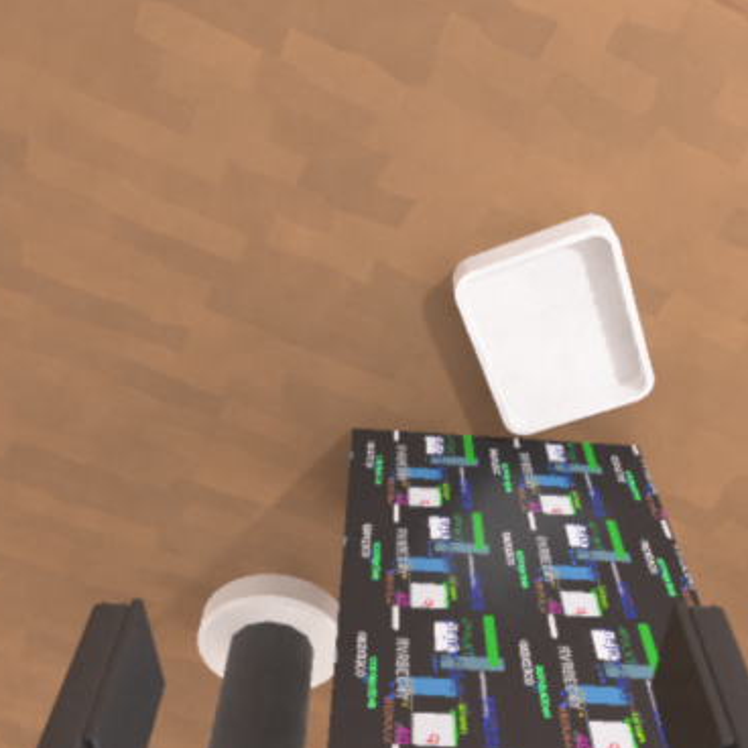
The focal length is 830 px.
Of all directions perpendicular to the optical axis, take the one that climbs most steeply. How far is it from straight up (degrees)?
~59°.

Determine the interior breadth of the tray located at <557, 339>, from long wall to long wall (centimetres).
~6.8 cm.

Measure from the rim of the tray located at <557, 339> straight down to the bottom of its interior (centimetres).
~1.3 cm.

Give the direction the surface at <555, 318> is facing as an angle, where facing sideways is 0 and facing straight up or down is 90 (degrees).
~90°.

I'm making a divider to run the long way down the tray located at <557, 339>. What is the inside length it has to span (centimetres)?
~8.7 cm.

